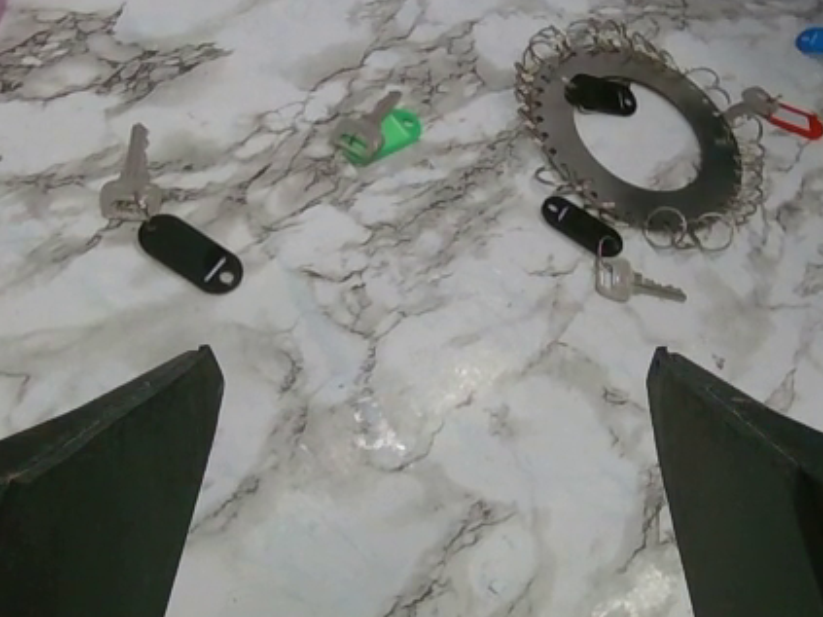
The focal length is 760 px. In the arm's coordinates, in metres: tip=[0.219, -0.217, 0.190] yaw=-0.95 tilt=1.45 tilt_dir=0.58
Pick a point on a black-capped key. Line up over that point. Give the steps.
Black-capped key: pixel (172, 240)
Going straight down, the gripper lands at: (311, 561)
Gap right in the picture ≈ -0.075 m
Gap up in the picture ≈ 0.127 m
Picture right, in the arm's axes = (cos(yaw), sin(yaw)) = (cos(-0.95), sin(-0.95)) = (0.582, -0.813)
Picture up, in the arm's axes = (-sin(yaw), cos(yaw)) = (0.813, 0.582)
Move = gap right * picture right + gap up * picture up = -0.075 * (0.582, -0.813) + 0.127 * (0.813, 0.582) = (0.060, 0.135) m
Target = tip + move = (0.219, -0.217) + (0.060, 0.135) = (0.279, -0.082) m
Distance to move = sqrt(0.060^2 + 0.135^2) = 0.148 m
Lined up before moving (within 0.02 m)? 0.148 >= 0.02, so no
